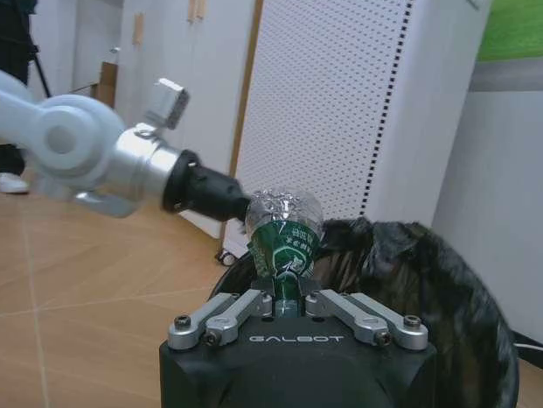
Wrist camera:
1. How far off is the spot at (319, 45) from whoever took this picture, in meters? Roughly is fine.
It's roughly 0.92 m from the lens.
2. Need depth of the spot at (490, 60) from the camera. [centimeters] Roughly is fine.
I'd estimate 103 cm.
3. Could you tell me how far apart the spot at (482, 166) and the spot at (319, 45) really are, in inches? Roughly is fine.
Around 24 in, point to point.
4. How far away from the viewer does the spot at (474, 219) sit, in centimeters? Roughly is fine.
104 cm from the camera.
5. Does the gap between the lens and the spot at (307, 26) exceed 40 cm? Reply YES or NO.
YES.
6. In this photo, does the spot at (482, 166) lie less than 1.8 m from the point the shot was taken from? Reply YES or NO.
YES.
